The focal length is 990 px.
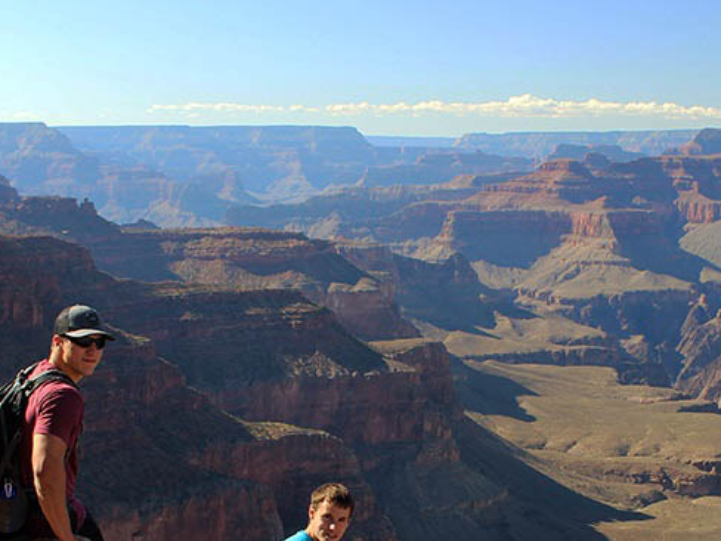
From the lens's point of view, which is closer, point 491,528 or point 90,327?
point 90,327

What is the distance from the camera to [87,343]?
29.1 ft

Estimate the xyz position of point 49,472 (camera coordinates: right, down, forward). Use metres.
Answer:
(-2.63, 1.72, 8.37)

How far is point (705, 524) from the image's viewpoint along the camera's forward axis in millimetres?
71007

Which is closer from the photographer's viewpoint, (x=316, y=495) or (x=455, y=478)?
(x=316, y=495)

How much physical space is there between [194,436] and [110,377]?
5402mm

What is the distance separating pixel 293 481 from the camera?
54611mm

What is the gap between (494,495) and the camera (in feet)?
231

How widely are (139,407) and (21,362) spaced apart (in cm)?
719

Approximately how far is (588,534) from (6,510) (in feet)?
209

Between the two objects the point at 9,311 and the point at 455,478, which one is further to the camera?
the point at 455,478

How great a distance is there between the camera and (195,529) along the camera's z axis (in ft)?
149

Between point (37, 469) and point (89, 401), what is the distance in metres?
43.2

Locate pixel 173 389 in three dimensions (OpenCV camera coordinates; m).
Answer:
(-10.23, 6.61, 54.41)

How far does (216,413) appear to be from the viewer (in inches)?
2240

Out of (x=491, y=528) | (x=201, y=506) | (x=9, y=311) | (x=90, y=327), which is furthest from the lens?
(x=491, y=528)

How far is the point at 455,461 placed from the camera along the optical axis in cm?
7461

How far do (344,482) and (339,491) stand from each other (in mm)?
45483

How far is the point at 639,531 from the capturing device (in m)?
68.9

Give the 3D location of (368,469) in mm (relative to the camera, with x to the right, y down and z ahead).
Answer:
(641, 15087, 73855)

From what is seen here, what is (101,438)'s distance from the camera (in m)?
48.1

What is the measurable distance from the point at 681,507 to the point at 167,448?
44.7 m

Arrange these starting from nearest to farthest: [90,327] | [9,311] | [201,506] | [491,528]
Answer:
1. [90,327]
2. [201,506]
3. [9,311]
4. [491,528]
